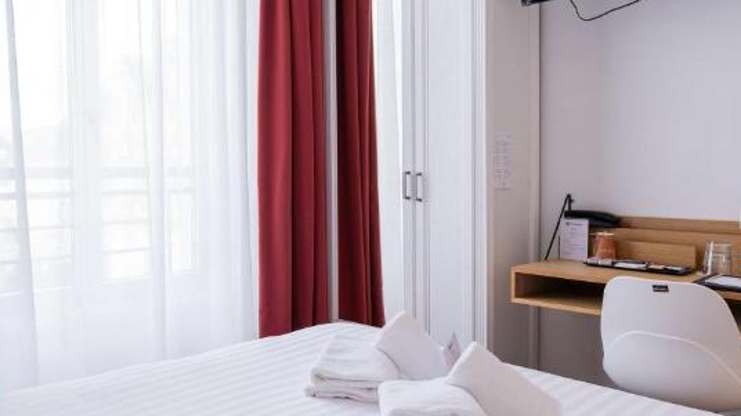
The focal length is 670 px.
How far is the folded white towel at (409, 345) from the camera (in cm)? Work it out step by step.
Opposite edges: (386, 322), (444, 376)
Real size ≈ 20.0 cm
Apparent size = √((444 − 386)² + (376 − 322)²) = 79 px
Distance from the camera = focal length × real size / apparent size = 670 × 20.0 / 79 = 169.6 cm
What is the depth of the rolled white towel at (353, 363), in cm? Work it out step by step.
Opposite edges: (308, 376), (400, 376)
Real size ≈ 22.0 cm
Apparent size = 400 − 308 = 92 px
Distance from the camera = focal length × real size / apparent size = 670 × 22.0 / 92 = 160.2 cm
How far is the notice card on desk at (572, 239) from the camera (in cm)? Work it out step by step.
Opposite edges: (574, 217), (574, 261)
Real size ≈ 18.7 cm
Apparent size = 261 − 217 = 44 px
Distance from the camera = focal length × real size / apparent size = 670 × 18.7 / 44 = 284.8 cm
